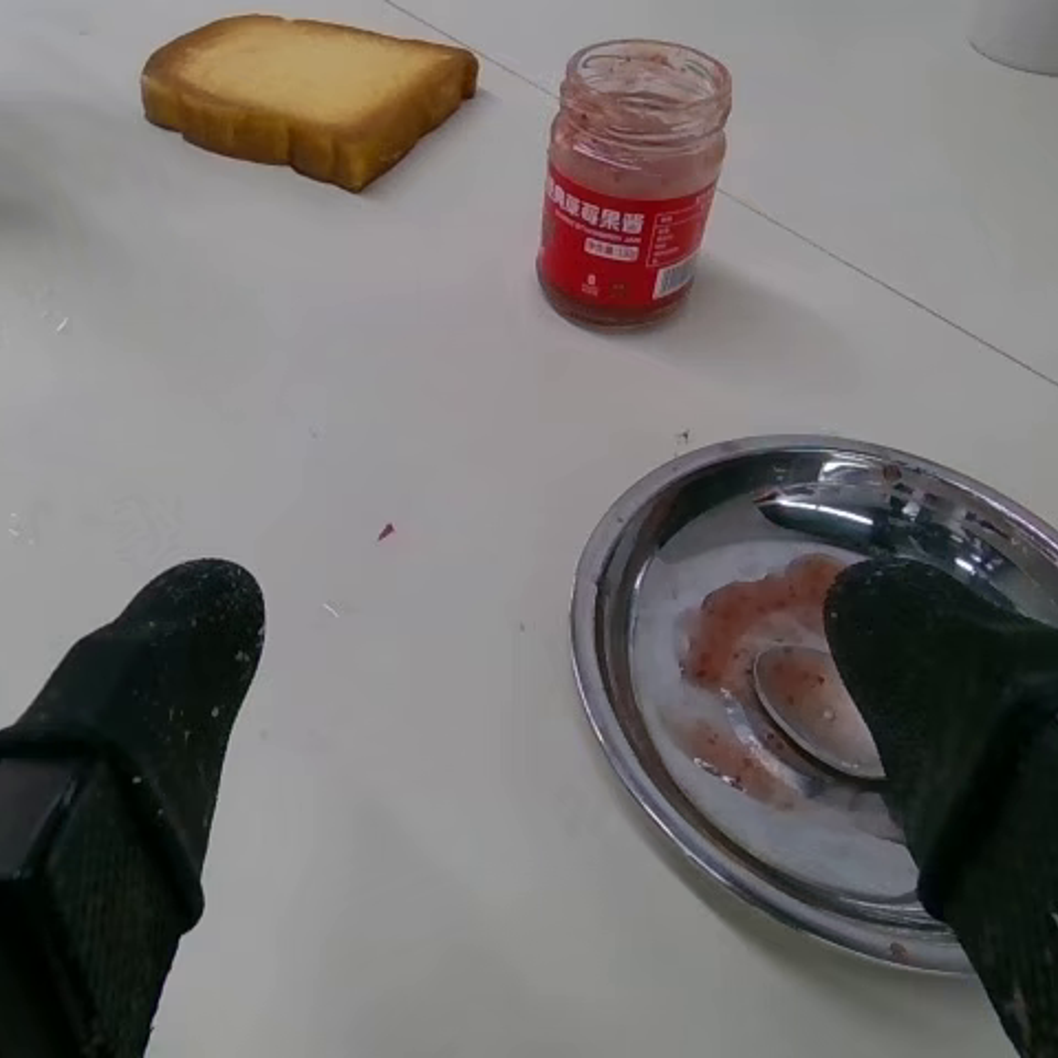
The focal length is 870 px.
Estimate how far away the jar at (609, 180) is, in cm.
29.4
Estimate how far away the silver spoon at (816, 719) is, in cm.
22.2
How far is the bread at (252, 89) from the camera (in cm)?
40.0
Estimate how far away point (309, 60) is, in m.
0.408
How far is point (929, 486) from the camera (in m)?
0.245
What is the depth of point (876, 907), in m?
0.182
